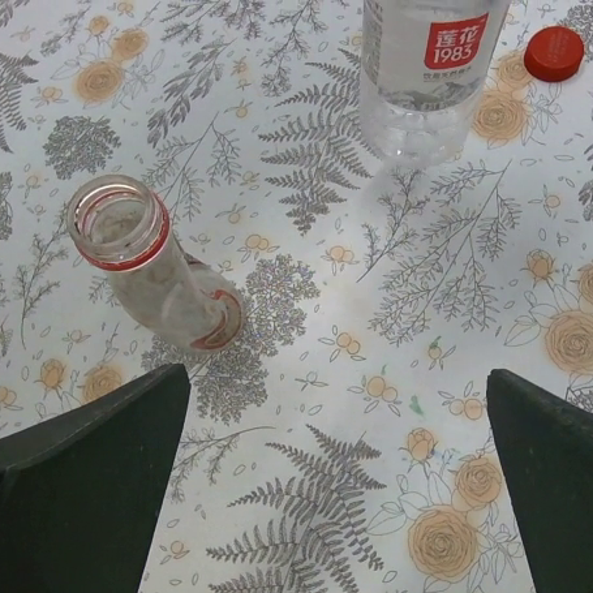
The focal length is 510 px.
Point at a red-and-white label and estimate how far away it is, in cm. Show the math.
Location: (452, 44)
Opposite edges: (426, 48), (481, 38)
Size in pixels = √((481 − 426)² + (48 − 38)²) = 56 px
True size ≈ 2.7 cm
Depth = focal length × true size ÷ size in pixels = 510 × 2.7 ÷ 56 = 24.6 cm
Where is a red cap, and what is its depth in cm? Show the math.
Location: (554, 52)
Opposite edges: (544, 80), (564, 27)
Size in pixels = √((564 − 544)² + (80 − 27)²) = 57 px
True size ≈ 4.1 cm
Depth = focal length × true size ÷ size in pixels = 510 × 4.1 ÷ 57 = 36.7 cm
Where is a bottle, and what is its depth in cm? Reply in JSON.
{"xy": [166, 289], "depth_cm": 24.3}
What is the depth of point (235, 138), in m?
0.38
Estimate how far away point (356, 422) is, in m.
0.32
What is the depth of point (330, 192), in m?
0.36
